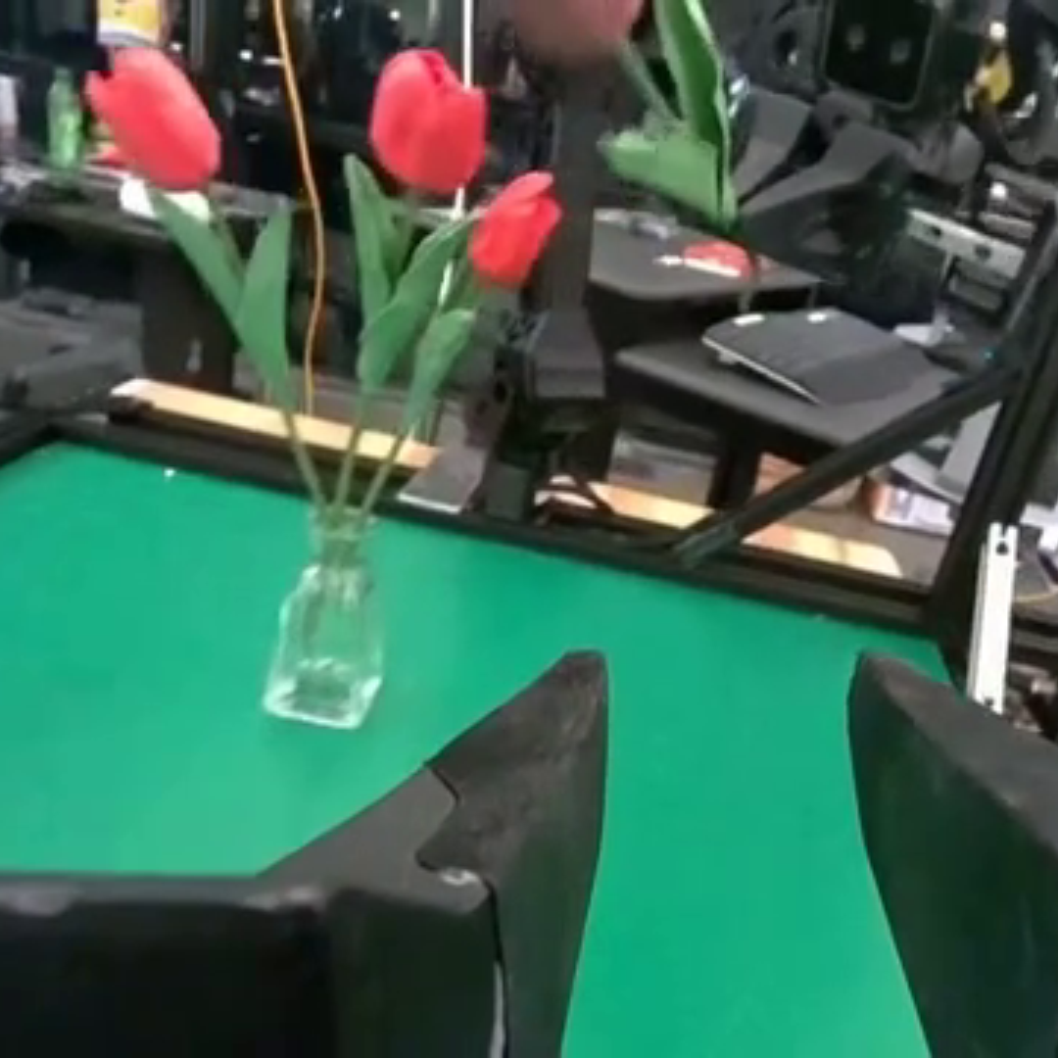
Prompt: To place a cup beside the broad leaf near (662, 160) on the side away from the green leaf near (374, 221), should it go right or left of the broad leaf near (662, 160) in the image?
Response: Right.

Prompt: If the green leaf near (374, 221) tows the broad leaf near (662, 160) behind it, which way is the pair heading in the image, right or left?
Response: Left.

